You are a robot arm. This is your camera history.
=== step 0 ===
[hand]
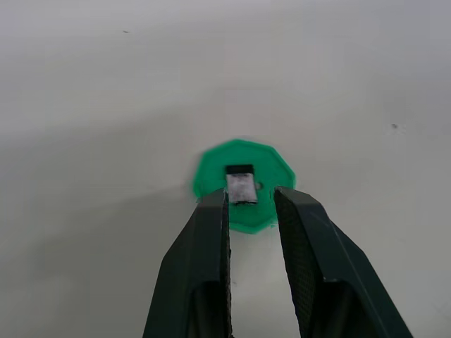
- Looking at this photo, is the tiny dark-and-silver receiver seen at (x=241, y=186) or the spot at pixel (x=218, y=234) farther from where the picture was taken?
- The tiny dark-and-silver receiver seen at (x=241, y=186).
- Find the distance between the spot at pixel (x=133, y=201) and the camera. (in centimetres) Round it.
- Approximately 13 cm.
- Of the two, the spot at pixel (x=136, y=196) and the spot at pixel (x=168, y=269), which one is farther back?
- The spot at pixel (x=136, y=196).
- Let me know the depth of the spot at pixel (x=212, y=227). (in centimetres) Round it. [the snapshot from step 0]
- Approximately 7 cm.
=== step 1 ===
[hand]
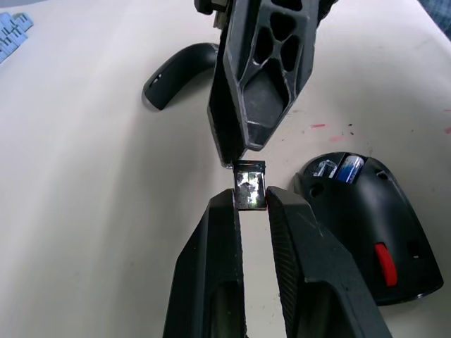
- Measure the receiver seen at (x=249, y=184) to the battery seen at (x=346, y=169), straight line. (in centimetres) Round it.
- Approximately 10 cm.
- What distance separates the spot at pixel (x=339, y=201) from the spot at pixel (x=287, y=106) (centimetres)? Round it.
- Approximately 10 cm.
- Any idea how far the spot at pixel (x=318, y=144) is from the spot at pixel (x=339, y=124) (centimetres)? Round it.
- Approximately 3 cm.
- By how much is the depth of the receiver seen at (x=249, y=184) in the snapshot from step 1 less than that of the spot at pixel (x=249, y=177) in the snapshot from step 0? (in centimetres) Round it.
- 3 cm.
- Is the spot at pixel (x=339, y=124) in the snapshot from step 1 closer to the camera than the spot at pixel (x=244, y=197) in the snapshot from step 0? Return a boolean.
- False
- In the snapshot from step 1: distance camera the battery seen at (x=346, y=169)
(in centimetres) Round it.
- Approximately 18 cm.
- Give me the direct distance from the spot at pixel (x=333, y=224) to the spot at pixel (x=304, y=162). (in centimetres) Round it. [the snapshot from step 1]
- Approximately 7 cm.
